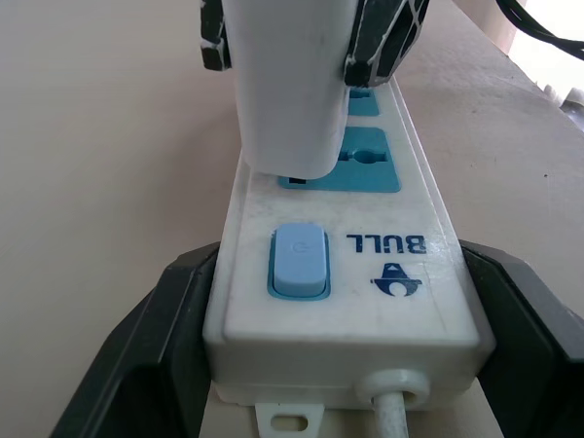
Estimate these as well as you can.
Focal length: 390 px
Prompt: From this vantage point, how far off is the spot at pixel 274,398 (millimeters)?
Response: 88

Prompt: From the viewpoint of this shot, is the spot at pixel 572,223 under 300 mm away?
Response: Yes

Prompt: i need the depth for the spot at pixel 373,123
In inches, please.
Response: 5.2

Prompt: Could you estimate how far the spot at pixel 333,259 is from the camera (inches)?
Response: 3.4

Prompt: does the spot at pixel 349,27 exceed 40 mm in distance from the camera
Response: Yes

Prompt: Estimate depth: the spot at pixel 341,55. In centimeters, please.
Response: 7.3

